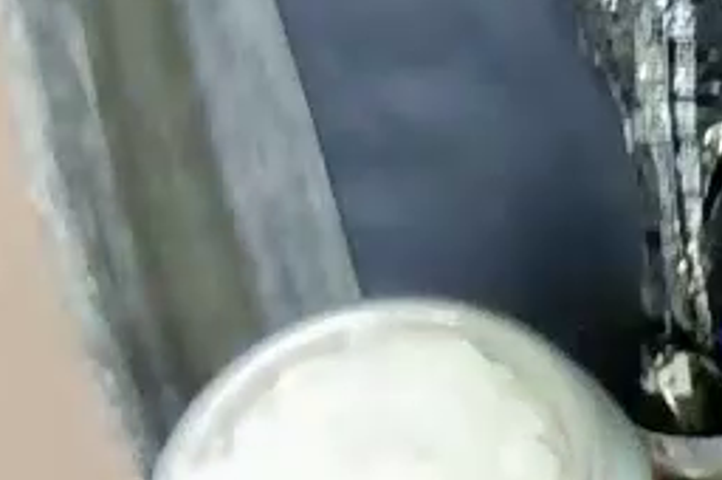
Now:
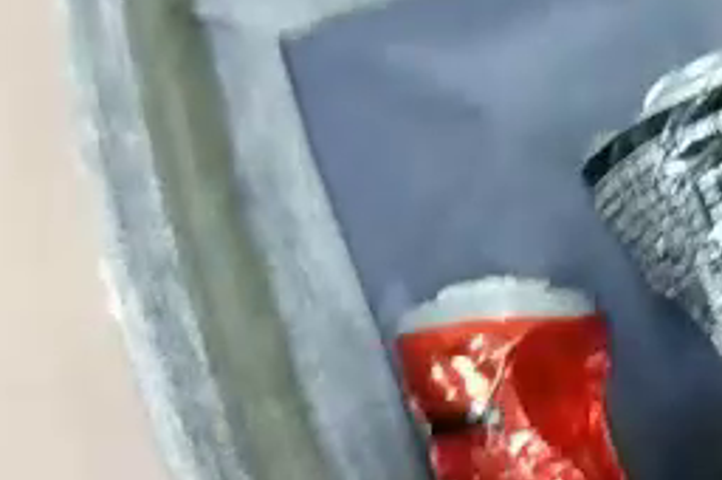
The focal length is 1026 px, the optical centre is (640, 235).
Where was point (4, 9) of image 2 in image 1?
out of view
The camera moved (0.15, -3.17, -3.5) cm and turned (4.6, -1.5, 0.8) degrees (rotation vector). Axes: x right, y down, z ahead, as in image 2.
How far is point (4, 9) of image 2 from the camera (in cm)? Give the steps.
Match in image 1: out of view, so can't triangulate
Depth by eye: about 28.4 cm
